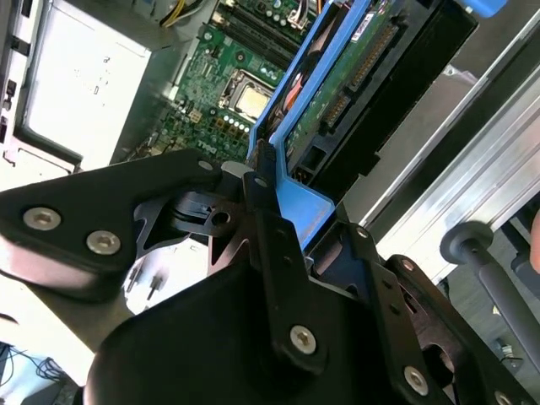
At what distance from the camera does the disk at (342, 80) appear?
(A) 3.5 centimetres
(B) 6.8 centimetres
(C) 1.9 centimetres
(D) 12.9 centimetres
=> (D)
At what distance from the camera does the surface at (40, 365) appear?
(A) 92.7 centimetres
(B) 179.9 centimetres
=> (B)
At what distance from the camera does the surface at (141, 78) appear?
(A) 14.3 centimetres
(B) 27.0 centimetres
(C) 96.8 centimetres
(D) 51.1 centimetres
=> (B)
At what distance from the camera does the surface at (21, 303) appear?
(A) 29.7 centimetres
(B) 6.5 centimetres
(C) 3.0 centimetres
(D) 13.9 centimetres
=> (B)
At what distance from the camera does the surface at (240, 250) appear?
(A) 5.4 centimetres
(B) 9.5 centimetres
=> (B)
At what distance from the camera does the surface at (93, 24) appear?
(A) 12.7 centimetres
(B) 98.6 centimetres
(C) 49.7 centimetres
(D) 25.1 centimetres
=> (D)
